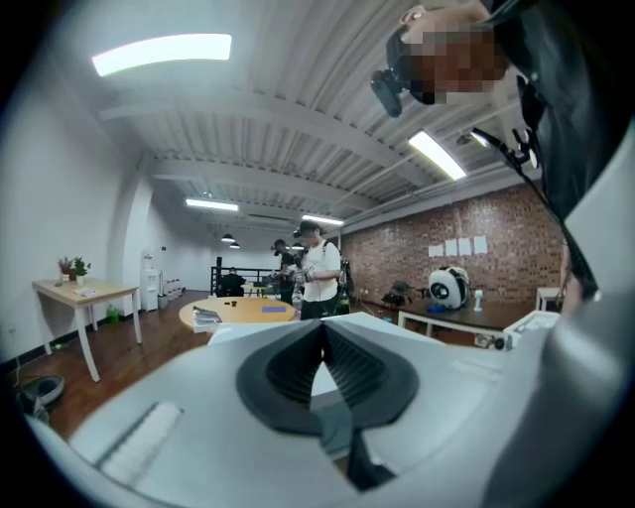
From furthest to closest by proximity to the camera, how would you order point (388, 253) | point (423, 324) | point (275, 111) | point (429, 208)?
1. point (388, 253)
2. point (429, 208)
3. point (423, 324)
4. point (275, 111)

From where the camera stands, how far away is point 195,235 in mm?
3955

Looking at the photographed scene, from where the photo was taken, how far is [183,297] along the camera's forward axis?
10.201 ft

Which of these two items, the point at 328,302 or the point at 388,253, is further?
the point at 388,253

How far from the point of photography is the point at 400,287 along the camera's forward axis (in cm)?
293.2

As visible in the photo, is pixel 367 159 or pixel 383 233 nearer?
pixel 367 159

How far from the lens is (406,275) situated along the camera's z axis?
2.947 meters

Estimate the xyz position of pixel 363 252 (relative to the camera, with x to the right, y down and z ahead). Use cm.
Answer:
(131.6, 16.2, 422.3)

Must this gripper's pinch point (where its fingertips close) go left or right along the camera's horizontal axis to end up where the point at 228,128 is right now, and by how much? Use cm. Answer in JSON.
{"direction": "left", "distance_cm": 119.4}

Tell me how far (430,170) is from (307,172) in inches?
90.42

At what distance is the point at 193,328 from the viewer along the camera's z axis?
0.635m

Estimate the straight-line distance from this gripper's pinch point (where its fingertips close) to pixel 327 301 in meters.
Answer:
1.399

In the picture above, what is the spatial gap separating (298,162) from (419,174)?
2.135 m

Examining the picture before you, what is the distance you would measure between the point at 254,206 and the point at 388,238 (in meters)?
3.722

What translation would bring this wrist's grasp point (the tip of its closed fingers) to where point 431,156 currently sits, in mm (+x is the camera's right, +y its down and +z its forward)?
(1187, -1014, 1108)

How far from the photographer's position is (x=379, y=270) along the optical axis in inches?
143.23

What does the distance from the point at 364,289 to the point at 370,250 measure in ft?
3.614

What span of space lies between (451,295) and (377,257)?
9.234 feet

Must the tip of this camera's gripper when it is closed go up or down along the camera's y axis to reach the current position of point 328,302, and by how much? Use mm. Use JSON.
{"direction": "down", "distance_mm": 493}

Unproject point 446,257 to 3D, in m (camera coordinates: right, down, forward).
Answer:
(2.325, 0.192, 2.214)

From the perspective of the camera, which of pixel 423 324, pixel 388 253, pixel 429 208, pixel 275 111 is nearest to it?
pixel 275 111

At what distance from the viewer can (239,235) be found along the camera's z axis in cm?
457.2

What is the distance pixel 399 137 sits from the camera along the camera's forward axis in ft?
5.351

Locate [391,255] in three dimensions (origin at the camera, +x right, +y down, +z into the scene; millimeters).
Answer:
(1748, 205, 3361)

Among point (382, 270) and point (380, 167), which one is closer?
point (380, 167)

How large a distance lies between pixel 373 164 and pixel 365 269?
9.056 feet

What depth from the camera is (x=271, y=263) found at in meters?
4.763
